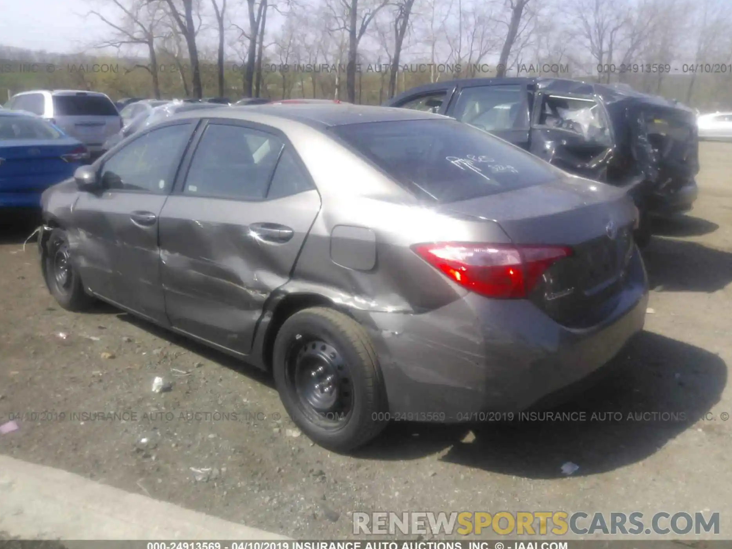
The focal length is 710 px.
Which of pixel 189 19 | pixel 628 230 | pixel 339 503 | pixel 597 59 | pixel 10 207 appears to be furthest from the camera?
pixel 597 59

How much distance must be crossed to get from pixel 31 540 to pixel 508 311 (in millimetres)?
2240

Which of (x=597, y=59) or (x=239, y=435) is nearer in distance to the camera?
(x=239, y=435)

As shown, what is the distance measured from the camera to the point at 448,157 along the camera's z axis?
381 cm

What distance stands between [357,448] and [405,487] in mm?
358

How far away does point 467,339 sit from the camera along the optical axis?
9.82ft

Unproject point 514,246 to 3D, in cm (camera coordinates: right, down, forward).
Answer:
(63, -12, 301)

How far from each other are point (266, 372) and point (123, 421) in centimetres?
87

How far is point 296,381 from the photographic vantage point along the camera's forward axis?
3.72 meters

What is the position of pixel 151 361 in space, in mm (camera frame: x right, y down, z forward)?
(-1417, 572, 4691)

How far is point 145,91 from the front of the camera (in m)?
46.0

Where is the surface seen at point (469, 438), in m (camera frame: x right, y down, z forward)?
(0.54, 0.86, 3.71)

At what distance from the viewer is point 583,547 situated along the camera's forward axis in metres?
2.91

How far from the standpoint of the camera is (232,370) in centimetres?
457

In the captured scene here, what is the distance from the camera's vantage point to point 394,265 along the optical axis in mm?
3137

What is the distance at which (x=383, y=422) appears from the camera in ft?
11.1

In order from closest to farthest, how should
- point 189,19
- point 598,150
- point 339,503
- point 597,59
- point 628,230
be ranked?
point 339,503
point 628,230
point 598,150
point 189,19
point 597,59

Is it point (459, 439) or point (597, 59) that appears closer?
point (459, 439)

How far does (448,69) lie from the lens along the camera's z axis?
1494 inches

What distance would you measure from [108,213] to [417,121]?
215cm

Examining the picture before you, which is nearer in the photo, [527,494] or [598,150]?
[527,494]

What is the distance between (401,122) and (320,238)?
1047 mm

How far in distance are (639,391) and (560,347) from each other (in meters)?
1.38
